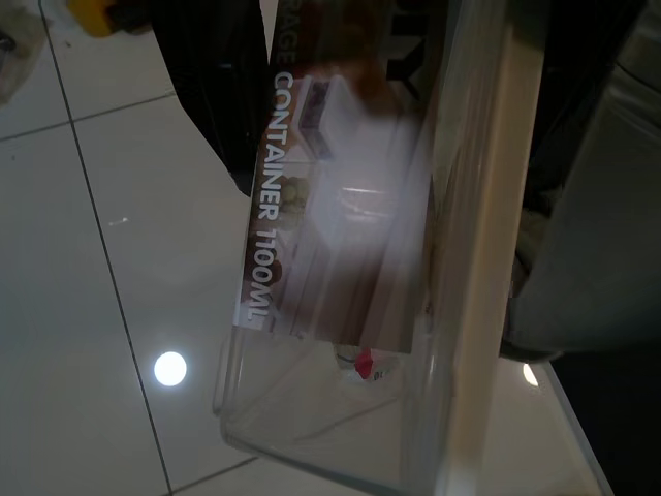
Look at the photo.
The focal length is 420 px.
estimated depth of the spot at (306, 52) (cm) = 8.6
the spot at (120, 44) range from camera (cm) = 87.1
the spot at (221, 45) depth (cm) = 7.2
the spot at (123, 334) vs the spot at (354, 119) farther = spot at (123, 334)
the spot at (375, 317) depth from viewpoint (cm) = 9.1
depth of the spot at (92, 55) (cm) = 86.6
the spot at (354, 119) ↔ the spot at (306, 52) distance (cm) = 1.7
